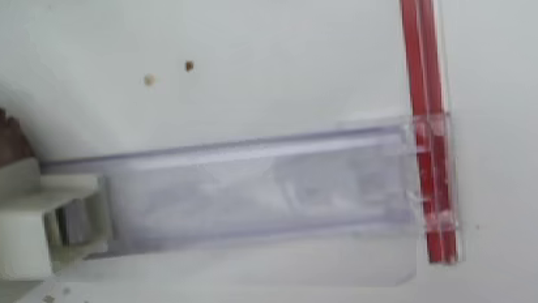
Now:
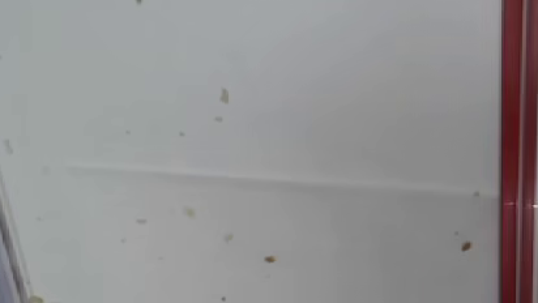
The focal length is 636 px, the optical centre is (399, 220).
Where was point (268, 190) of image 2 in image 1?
out of view
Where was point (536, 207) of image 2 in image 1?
out of view
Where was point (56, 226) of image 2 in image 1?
out of view
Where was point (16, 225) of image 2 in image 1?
out of view
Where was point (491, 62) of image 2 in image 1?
out of view
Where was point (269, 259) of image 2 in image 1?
out of view
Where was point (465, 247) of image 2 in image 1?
out of view
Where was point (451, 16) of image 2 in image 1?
out of view
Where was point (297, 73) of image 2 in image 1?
out of view
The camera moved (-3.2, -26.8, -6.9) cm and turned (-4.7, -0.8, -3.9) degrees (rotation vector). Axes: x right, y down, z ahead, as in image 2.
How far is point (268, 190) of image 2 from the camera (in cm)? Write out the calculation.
Same point in image 1: out of view, so can't triangulate
Depth ≈ 19.3 cm
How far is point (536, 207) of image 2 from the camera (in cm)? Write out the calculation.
Same point in image 1: out of view, so can't triangulate
Depth ≈ 19.1 cm
